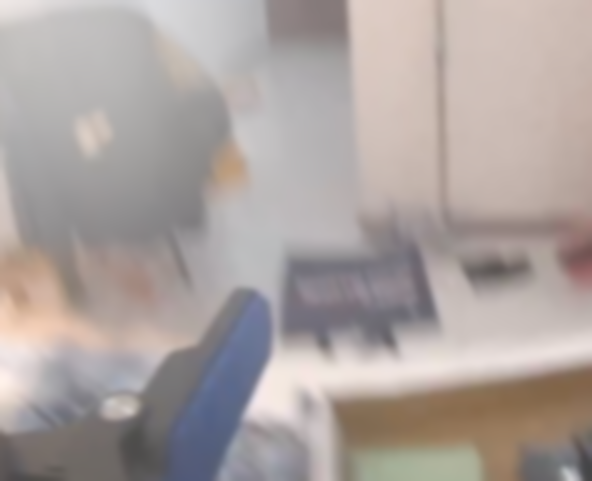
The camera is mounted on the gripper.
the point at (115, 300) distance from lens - 1.7 meters
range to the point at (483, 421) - 0.3 meters
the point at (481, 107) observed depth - 1.5 meters
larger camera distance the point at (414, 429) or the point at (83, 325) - the point at (83, 325)
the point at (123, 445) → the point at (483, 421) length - 0.3 meters
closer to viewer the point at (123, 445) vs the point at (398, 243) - the point at (123, 445)
